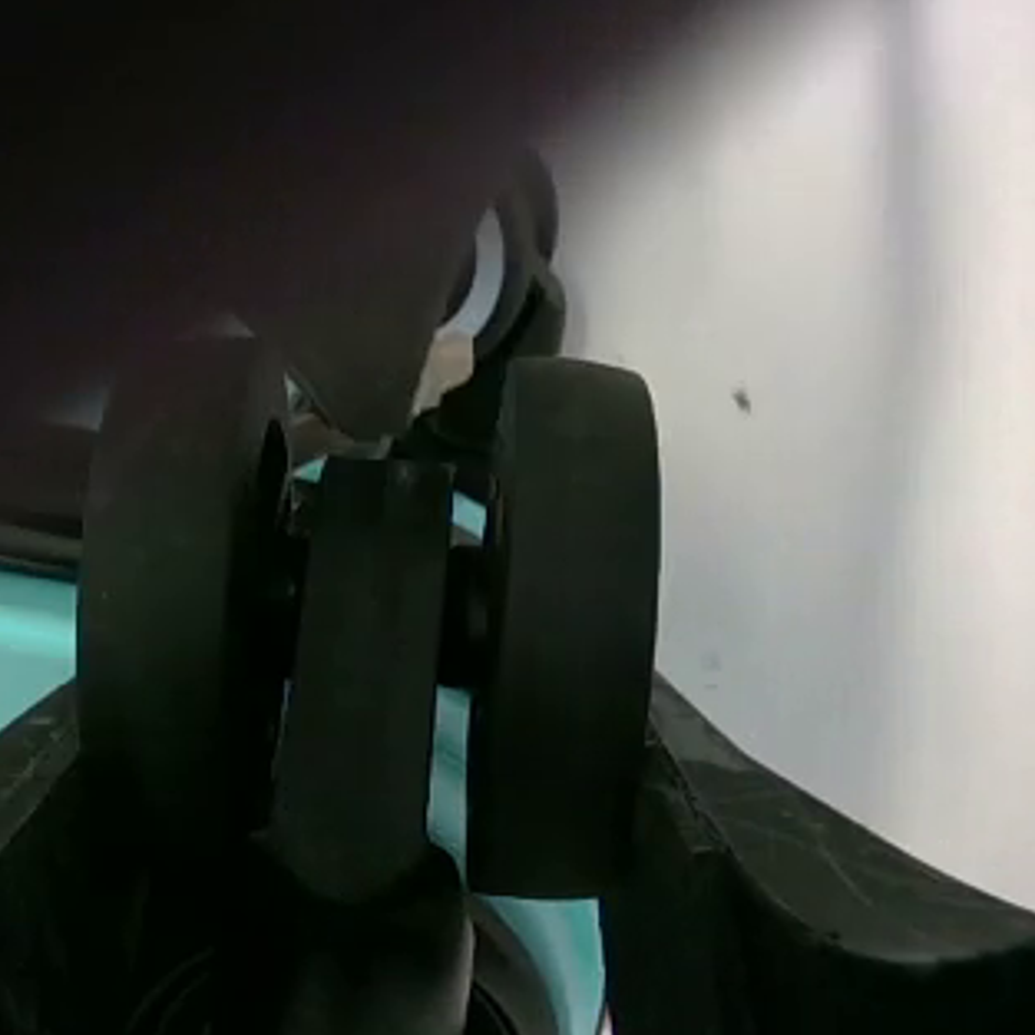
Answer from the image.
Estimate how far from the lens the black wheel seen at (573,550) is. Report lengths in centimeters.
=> The depth is 11.9 cm.
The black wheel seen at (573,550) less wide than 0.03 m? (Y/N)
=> Y
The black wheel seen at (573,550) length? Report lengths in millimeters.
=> Around 51 mm, longest side.
